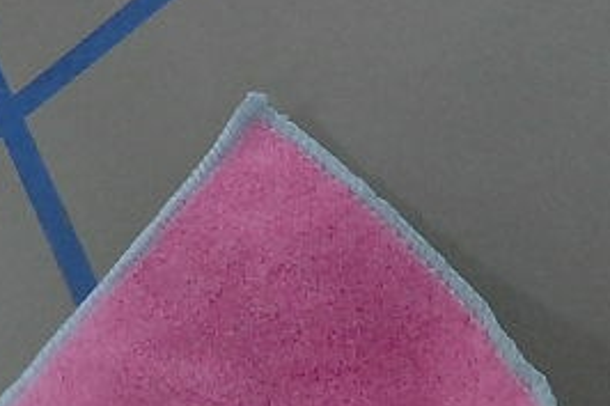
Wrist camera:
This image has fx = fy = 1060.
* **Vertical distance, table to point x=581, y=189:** 0.0 centimeters
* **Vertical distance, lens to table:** 27.2 centimeters
